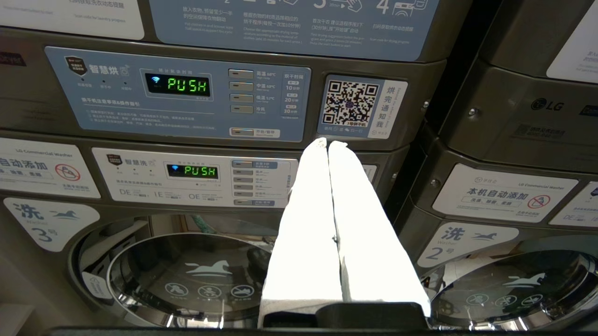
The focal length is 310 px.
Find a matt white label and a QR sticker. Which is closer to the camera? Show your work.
Matt white label: at (482, 194), depth ≈ 50.0 cm
QR sticker: at (349, 94), depth ≈ 38.0 cm
Depths: 38.0 < 50.0
Answer: QR sticker
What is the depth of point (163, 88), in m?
0.352
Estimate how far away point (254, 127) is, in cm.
39.2
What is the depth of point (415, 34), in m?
0.333
